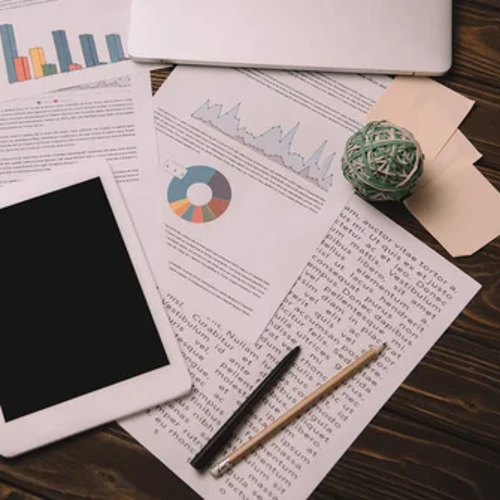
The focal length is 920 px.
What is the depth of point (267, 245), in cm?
82.5
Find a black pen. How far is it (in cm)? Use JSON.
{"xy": [241, 414], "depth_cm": 79.0}
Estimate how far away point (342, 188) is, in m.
0.836
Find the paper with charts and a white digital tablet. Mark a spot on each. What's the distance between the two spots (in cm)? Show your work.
Paper with charts: pixel (251, 181), depth ≈ 84.0 cm
White digital tablet: pixel (57, 305), depth ≈ 81.2 cm
Offset across the image ≈ 20.6 cm
Depth offset = 84.0 - 81.2 = 2.8 cm
Straight-line distance = √(offset across the image² + depth offset²) = √(20.6² + 2.8²) = 20.8 cm
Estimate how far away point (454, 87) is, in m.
0.862
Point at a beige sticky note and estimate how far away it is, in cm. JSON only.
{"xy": [461, 211], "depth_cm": 82.7}
